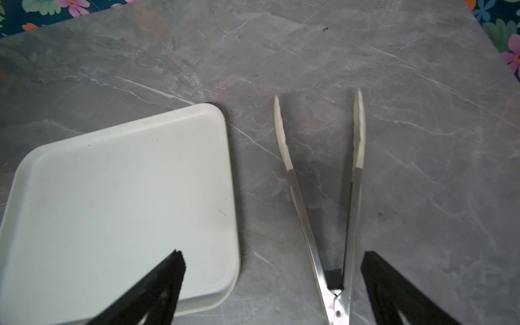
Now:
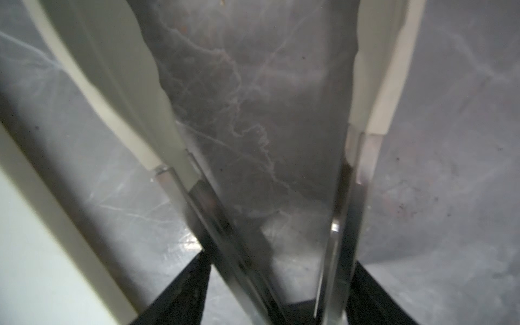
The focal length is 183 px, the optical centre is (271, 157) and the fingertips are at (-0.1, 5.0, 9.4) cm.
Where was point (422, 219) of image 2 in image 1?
[391, 223]
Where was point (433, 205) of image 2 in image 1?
[394, 216]
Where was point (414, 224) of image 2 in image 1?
[387, 225]
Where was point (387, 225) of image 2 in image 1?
[373, 223]
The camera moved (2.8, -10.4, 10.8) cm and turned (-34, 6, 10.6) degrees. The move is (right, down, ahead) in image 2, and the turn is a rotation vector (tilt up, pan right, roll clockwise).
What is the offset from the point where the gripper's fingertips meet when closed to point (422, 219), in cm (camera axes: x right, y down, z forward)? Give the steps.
In image 1: (391, 223)
Lens distortion: small
With the camera's turn undone = (391, 223) rotated by (34, -6, -10.6) degrees = (365, 90)
Parallax in y = 90 − 219 = -129 px
Pixels from centre = 90 − 157 = -67 px
Depth = (focal length × move down − pixels from centre × move ahead) / parallax = (183 × (-10.4) − (-67) × 10.8) / (-129) = (-1903.2 − (-723.6)) / (-129) = -1179.6 / (-129) = 9.1 cm
Right of the camera = (x − centre x) × depth / focal length = (422 − 271) × 9.1 / 183 = 7.5 cm
Down from the camera = (y − centre y) × depth / focal length = (219 − 157) × 9.1 / 183 = 3.1 cm
From the fingertips = (right, down, depth) − fingertips = (7.5, 3.1, 9.1) − (-0.1, 5.0, 9.4) = (7.6, -1.9, -0.3) cm
Between the fingers? no
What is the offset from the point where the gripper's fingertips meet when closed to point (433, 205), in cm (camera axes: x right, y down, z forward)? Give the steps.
In image 1: (394, 216)
Lens distortion: small
With the camera's turn undone = (394, 216) rotated by (34, -6, -10.6) degrees = (369, 83)
Parallax in y = 83 − 205 = -122 px
Pixels from centre = 83 − 157 = -74 px
Depth = (focal length × move down − pixels from centre × move ahead) / parallax = (183 × (-10.4) − (-74) × 10.8) / (-122) = (-1903.2 − (-799.2)) / (-122) = -1104 / (-122) = 9.0 cm
Right of the camera = (x − centre x) × depth / focal length = (433 − 271) × 9.0 / 183 = 8.0 cm
Down from the camera = (y − centre y) × depth / focal length = (205 − 157) × 9.0 / 183 = 2.4 cm
From the fingertips = (right, down, depth) − fingertips = (8.0, 2.4, 9.0) − (-0.1, 5.0, 9.4) = (8.1, -2.6, -0.4) cm
Between the fingers? no
